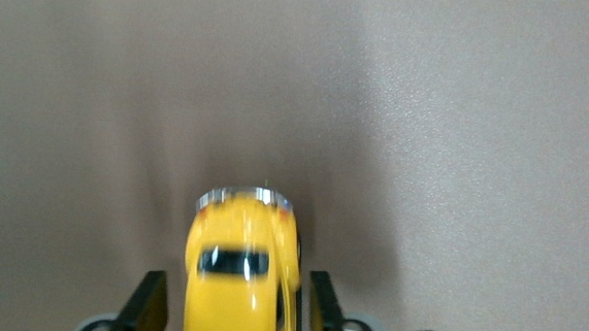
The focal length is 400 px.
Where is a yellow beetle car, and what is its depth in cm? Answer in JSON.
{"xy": [241, 319], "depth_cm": 12.8}
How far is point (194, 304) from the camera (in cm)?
13.1
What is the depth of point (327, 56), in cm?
16.6
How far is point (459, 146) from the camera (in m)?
0.16
